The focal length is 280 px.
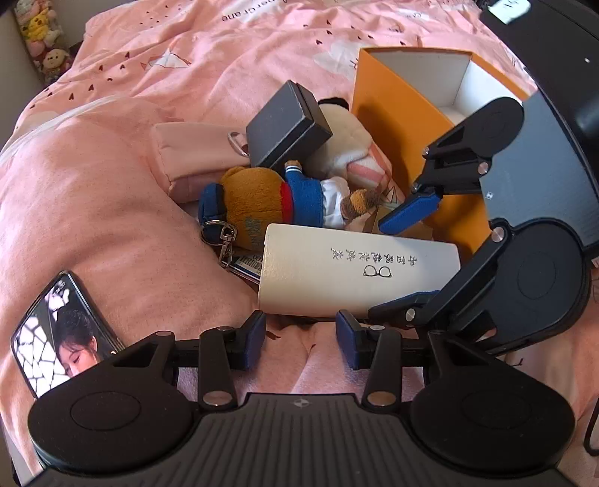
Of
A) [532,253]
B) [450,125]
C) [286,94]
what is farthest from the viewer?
[286,94]

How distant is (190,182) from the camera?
0.730 ft

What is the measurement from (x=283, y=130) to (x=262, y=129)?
0.036 meters

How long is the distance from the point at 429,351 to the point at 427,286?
0.375 ft

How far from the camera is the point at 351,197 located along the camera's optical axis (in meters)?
0.199

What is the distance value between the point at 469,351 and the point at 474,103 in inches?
17.29

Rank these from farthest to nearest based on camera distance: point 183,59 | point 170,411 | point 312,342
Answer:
point 183,59 > point 312,342 > point 170,411

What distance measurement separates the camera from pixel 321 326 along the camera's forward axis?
185mm

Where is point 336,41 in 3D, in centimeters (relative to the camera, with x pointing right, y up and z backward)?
(6.5, 37.5, -39.8)

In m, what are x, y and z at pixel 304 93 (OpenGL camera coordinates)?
(0.004, 0.145, -0.231)

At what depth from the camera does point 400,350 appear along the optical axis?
8.4 cm

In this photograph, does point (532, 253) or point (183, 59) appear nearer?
point (532, 253)

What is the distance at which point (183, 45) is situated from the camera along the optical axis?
40.8cm

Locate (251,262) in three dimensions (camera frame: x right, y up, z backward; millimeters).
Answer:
(-41, -10, -233)

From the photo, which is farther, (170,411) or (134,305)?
(134,305)

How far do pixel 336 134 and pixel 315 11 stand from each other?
0.499 meters

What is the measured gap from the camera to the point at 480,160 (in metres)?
0.124

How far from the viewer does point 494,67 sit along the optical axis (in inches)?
10.50

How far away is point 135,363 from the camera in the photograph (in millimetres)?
75

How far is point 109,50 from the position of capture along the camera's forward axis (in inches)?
16.63

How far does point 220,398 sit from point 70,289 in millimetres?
119

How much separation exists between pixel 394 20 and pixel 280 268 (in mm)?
788

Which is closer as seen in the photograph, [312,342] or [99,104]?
[312,342]
